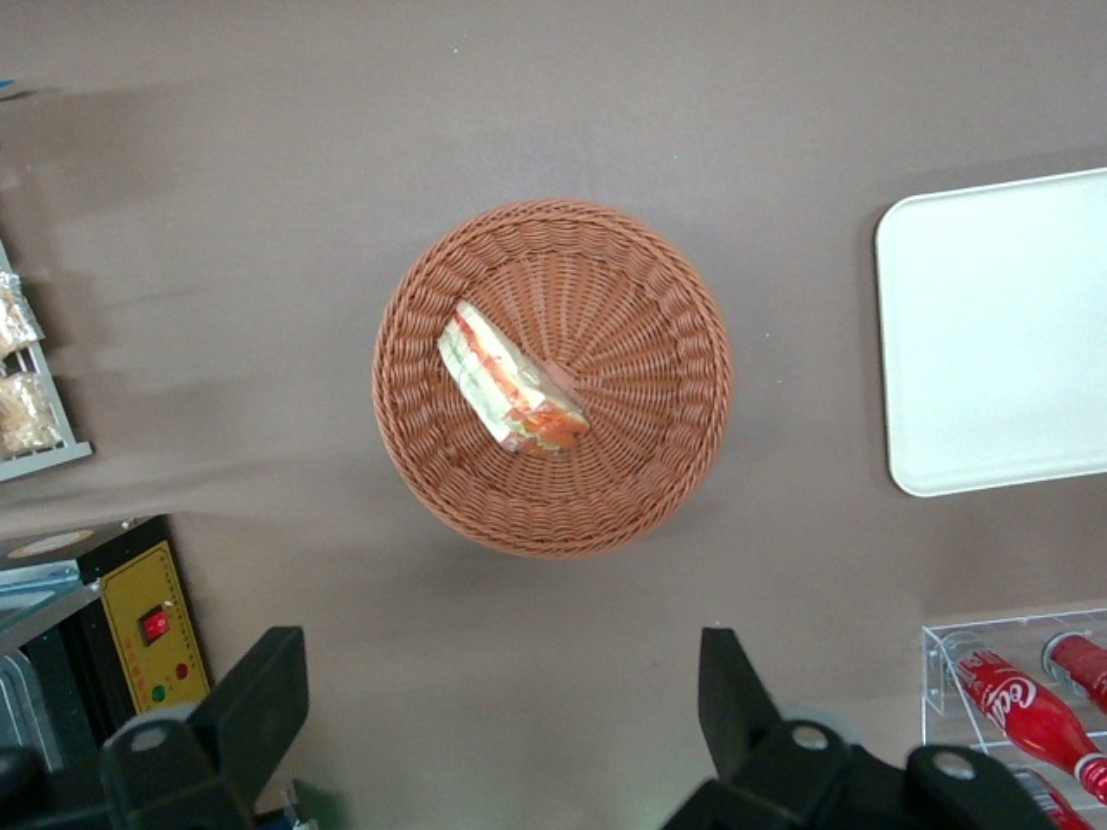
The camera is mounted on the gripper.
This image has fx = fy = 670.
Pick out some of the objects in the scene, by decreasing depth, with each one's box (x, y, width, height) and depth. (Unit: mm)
1. gray rack: [922, 609, 185, 219]; 650 mm
2. plastic wrapped bread: [0, 374, 62, 84]; 586 mm
3. gray rack: [0, 242, 93, 239]; 584 mm
4. white tray: [877, 169, 230, 327]; 581 mm
5. round wicker basket: [374, 199, 358, 358]; 576 mm
6. plastic wrapped bread: [0, 270, 43, 88]; 572 mm
7. red soda bottle: [943, 631, 164, 173]; 530 mm
8. black yellow machine: [0, 517, 209, 252]; 520 mm
9. plastic wrapped bread: [438, 301, 152, 155]; 481 mm

